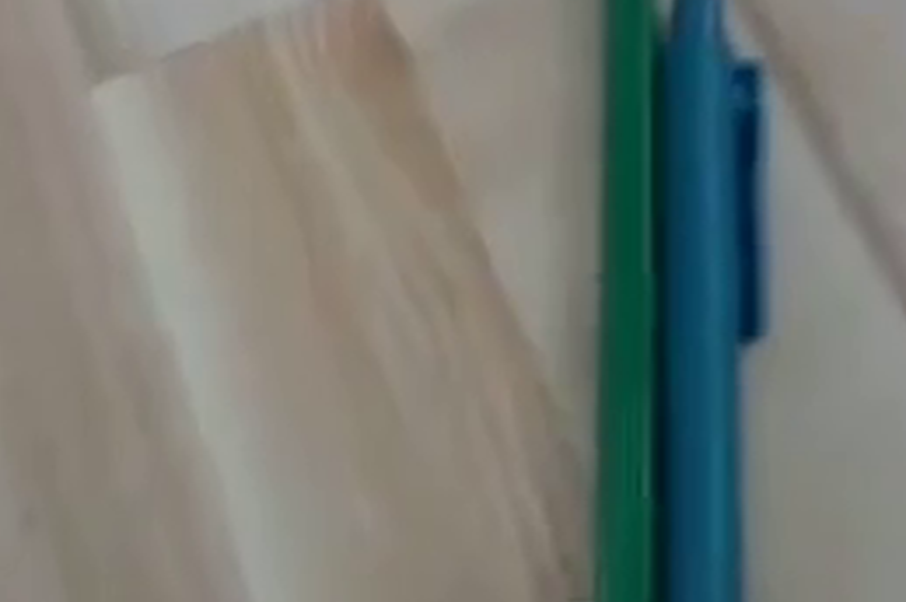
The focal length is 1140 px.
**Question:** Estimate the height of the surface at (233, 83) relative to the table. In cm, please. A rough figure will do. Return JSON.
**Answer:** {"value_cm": 0}

